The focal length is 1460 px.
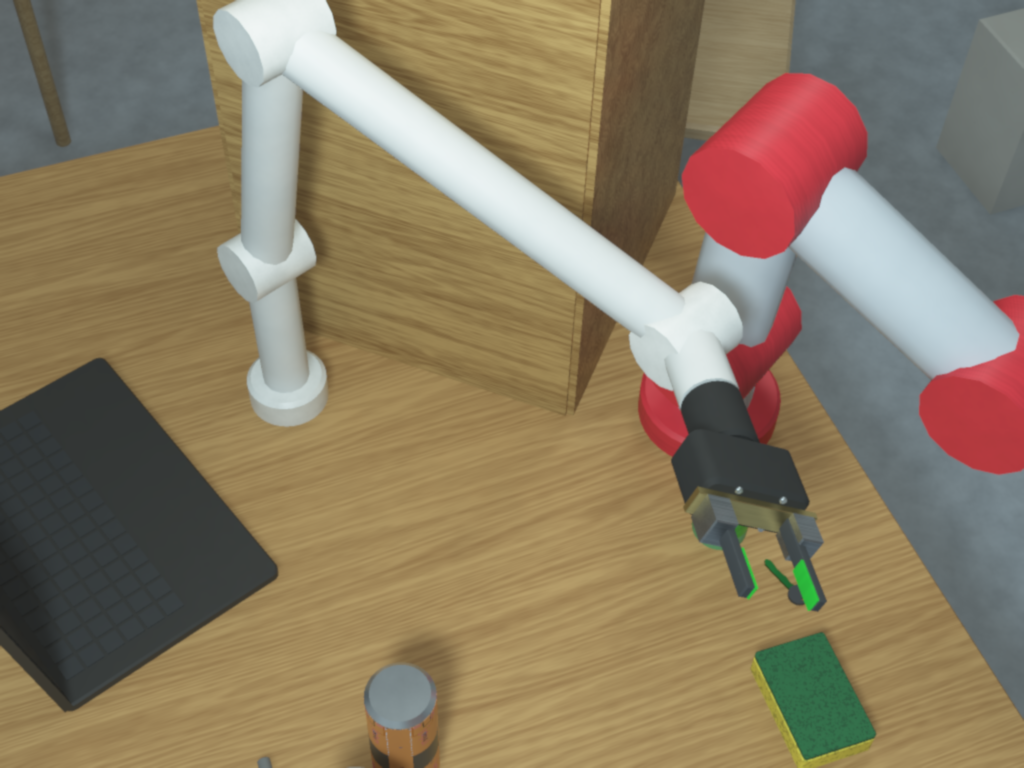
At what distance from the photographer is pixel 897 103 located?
282.5 cm

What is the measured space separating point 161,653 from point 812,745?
53.7cm

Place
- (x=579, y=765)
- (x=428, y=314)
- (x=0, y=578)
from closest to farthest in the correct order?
(x=579, y=765), (x=0, y=578), (x=428, y=314)

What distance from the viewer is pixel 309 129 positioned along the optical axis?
1218 millimetres

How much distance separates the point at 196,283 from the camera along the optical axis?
1.479 m

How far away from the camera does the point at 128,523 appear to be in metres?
1.288

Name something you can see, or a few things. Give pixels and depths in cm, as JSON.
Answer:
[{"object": "can", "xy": [402, 717], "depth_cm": 105.0}, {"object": "sponge", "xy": [812, 701], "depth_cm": 117.9}]

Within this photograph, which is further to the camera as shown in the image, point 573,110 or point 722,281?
point 722,281

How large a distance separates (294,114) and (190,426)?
42.0 cm

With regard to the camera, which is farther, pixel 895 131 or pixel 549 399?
pixel 895 131

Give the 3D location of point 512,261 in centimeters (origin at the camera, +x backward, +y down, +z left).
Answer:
(-124.7, -10.4, 0.0)

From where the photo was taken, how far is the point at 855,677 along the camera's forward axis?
1224mm

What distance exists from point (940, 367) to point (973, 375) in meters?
0.028

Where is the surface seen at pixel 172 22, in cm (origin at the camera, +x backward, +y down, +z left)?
(-292.9, -72.4, 68.0)

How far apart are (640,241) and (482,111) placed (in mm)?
358

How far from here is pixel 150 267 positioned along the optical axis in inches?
58.68

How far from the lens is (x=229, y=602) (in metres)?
1.243

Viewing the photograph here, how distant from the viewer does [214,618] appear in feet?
4.074
